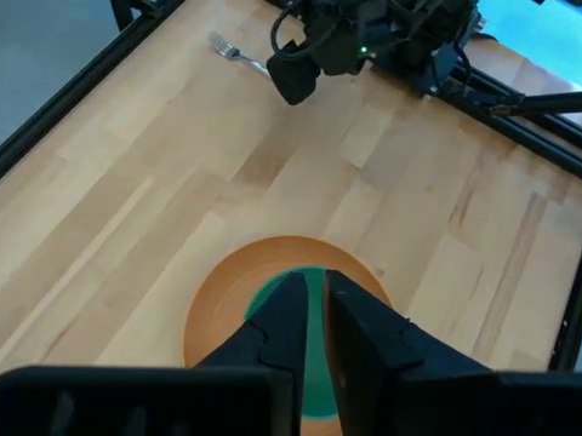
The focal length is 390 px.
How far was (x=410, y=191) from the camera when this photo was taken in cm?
59.0

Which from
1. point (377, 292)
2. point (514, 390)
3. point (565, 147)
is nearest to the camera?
point (514, 390)

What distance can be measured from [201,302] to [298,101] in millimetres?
274

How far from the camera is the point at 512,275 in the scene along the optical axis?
570mm

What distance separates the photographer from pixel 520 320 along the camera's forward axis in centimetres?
54.6

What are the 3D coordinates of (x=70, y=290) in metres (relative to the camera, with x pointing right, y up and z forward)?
(-0.258, -0.085, 0.441)

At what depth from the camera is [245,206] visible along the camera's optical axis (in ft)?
1.73

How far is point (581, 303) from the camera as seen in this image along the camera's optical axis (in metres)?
0.57

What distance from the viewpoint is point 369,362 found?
0.07 m

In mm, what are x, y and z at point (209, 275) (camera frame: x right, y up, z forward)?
(-97, -68, 456)

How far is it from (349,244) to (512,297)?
0.783 ft

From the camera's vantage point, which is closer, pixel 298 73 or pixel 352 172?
pixel 298 73

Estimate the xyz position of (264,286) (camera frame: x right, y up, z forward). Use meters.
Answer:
(-0.033, -0.084, 0.478)

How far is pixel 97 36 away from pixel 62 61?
7.35 inches

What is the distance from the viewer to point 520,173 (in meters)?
0.65

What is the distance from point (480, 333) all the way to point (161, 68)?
1.933 feet

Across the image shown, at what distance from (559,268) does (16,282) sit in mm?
726

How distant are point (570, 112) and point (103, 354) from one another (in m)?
0.70

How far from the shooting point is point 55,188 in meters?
0.48

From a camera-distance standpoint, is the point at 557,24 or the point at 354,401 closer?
the point at 354,401

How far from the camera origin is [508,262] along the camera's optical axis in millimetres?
578

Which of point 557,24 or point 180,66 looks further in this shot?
point 557,24

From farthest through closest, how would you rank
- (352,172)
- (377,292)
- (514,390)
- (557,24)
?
(557,24) → (352,172) → (377,292) → (514,390)
